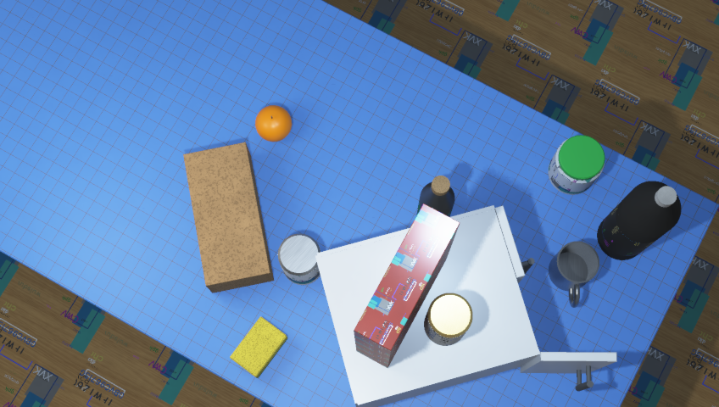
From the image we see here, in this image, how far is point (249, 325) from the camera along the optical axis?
1.916 meters

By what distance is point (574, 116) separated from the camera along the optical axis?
105.69 inches

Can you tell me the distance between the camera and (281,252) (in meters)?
1.835

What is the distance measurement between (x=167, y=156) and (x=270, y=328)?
385mm

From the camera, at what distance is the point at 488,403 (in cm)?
187.9

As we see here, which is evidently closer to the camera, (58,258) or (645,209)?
(645,209)

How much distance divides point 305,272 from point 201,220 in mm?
212

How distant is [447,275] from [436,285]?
0.024m

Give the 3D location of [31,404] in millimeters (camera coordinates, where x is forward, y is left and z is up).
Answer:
(2532, 778, -476)

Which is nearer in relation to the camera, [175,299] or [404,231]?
[404,231]

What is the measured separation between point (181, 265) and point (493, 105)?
651 millimetres

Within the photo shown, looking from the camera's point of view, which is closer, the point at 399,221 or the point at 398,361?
the point at 398,361

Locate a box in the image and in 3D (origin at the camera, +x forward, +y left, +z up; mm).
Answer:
(228, 218), at (1877, 230, -26)

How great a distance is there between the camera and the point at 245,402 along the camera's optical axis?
252.8cm

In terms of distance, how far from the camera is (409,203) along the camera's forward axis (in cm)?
196.6

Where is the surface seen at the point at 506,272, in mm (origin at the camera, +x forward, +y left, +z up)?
(1689, -233, -109)

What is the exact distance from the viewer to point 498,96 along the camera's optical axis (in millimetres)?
2012

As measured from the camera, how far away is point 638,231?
1.729 meters

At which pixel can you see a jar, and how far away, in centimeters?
(576, 164), 186.5 centimeters
